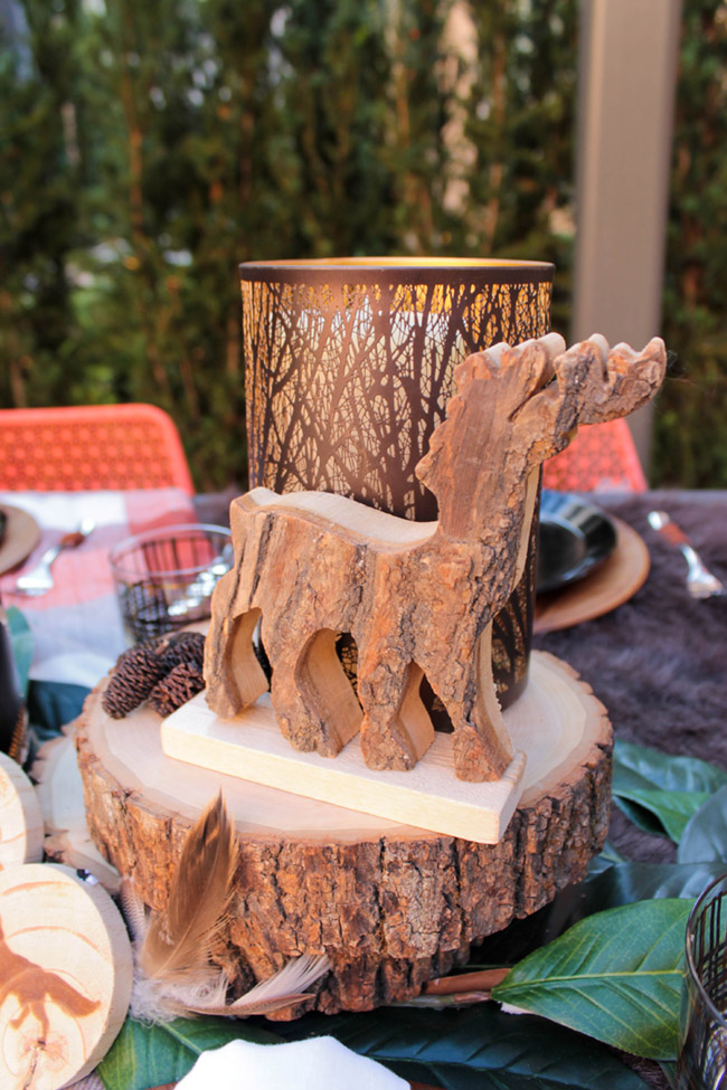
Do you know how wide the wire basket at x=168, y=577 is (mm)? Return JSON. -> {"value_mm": 99}
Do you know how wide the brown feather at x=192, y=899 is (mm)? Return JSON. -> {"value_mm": 28}
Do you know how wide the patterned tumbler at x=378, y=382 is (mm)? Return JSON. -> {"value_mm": 165}
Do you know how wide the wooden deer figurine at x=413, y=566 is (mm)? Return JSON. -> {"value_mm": 175}
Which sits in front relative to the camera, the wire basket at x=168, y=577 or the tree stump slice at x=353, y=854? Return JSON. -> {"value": "tree stump slice"}
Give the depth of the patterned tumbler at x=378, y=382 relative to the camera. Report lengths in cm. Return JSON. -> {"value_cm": 61.3}
